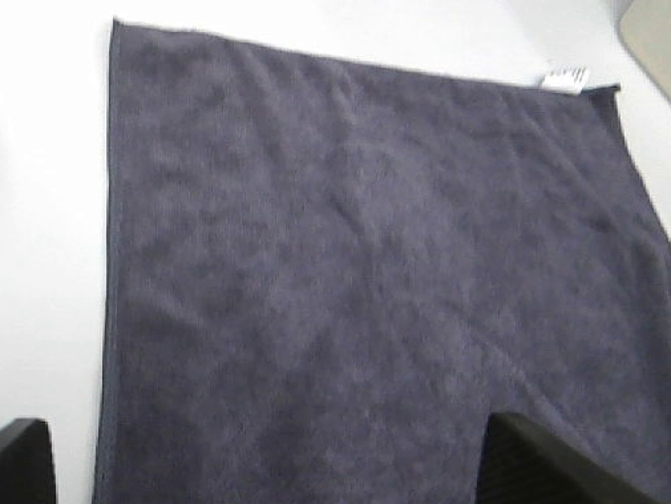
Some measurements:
How big is the sideways gap from the hand to the small white tag, and which way? Report lengths in inches. A rough figure will do.
=> right 9 inches
How big is the sideways gap from the hand to the dark plush towel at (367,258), and which way? Report lengths in inches. A rough figure will do.
=> right 2 inches
Which direction, up or down in its own view, must the hand go to point right at the small white tag?
=> up
Compute the distance along the gripper's forward axis from the finger tips to the dark plush towel. Report lengths in inches. A rough figure will do.
=> ~9 inches
What advance is still needed to bring the fingertips level with the small white tag? Report lengths in inches. A rough figure will do.
=> ~15 inches
